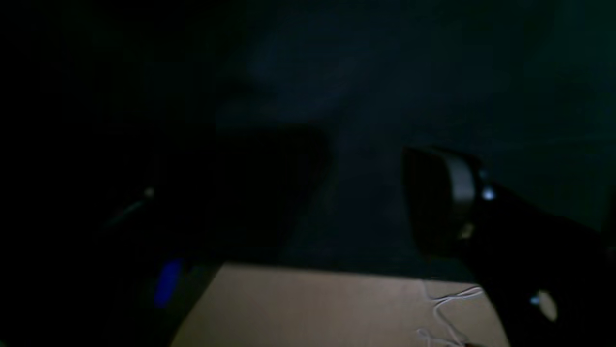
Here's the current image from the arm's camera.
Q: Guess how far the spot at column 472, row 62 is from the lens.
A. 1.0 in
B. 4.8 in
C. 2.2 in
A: B
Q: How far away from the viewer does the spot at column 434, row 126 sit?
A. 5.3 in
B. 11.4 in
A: A
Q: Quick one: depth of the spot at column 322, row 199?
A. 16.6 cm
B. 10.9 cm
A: A
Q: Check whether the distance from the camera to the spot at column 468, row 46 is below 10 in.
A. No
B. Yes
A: B
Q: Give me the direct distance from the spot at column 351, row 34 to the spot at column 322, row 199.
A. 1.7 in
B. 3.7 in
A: B
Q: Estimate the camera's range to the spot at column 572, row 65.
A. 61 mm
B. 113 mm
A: B
